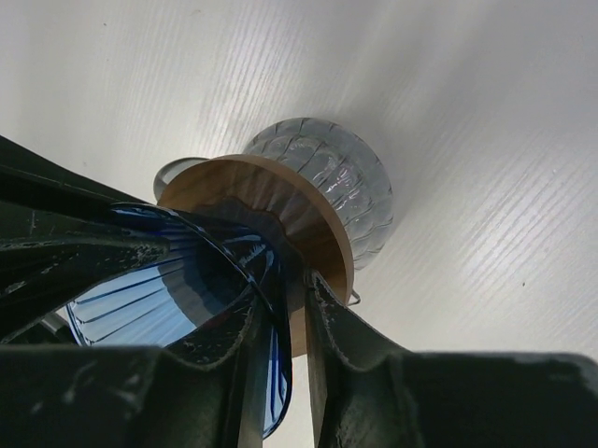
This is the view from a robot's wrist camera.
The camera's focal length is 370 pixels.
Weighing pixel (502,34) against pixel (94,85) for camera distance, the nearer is pixel (502,34).
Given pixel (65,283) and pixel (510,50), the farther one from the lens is pixel (510,50).
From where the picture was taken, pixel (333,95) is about 226mm away.
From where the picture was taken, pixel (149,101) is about 279mm away.
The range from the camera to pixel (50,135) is 334mm.
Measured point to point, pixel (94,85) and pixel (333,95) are 202mm apart.
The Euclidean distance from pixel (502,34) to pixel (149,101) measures 237mm.
